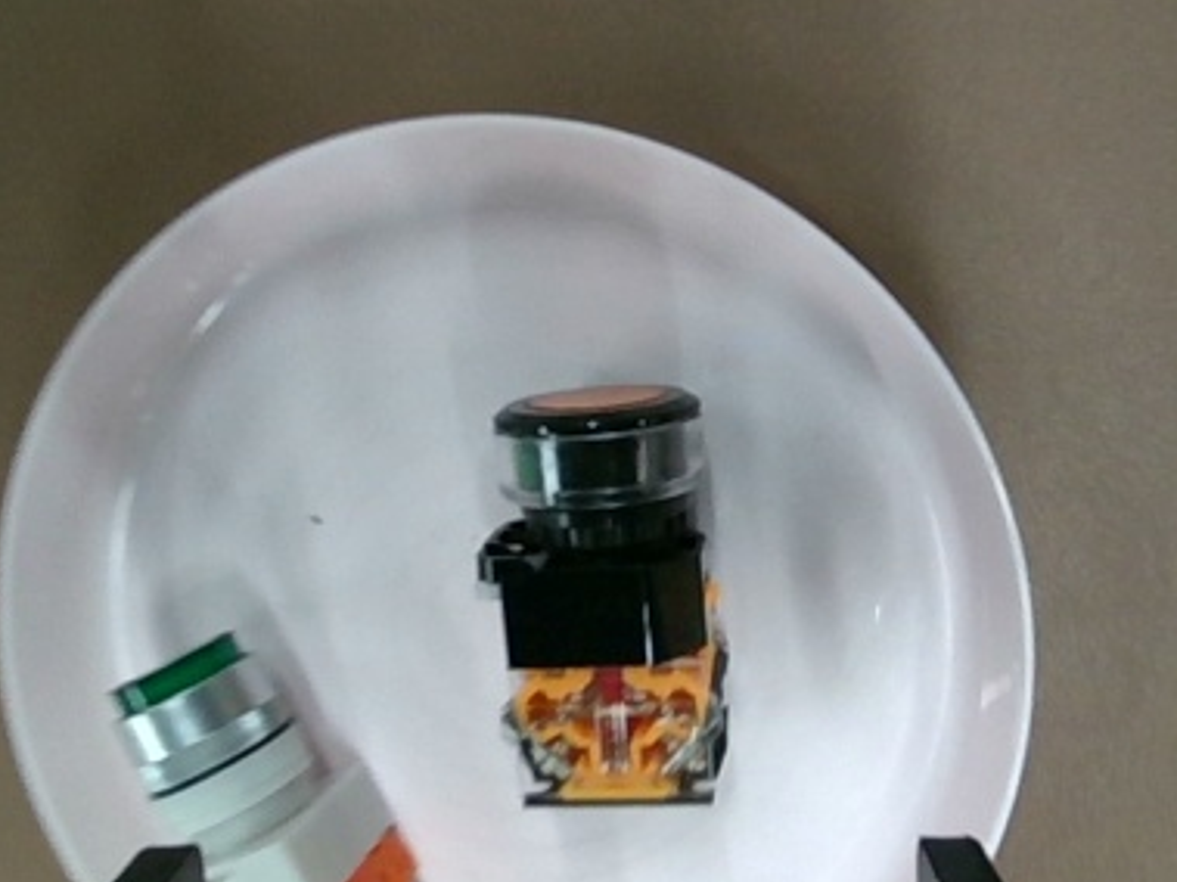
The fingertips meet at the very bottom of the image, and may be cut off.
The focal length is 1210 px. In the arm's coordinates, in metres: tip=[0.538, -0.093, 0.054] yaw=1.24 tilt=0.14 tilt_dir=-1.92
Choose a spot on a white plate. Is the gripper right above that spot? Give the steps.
White plate: pixel (256, 458)
Where the gripper would land: (599, 769)
Offset right in the image ≈ -0.068 m
Offset up in the image ≈ 0.047 m
Image right, in the arm's axes = (cos(yaw), sin(yaw)) = (cos(1.24), sin(1.24)) = (0.325, 0.946)
Image up, in the arm's axes = (-sin(yaw), cos(yaw)) = (-0.946, 0.325)
Move = offset right · image right + offset up · image up = -0.068 · (0.325, 0.946) + 0.047 · (-0.946, 0.325) = (-0.067, -0.049) m
Target = tip + move = (0.538, -0.093) + (-0.067, -0.049) = (0.471, -0.142) m
Distance to move = √((-0.067)² + (-0.049)²) = 0.083 m
Lined up (within 0.02 m)? 0.083 ≥ 0.02, so no
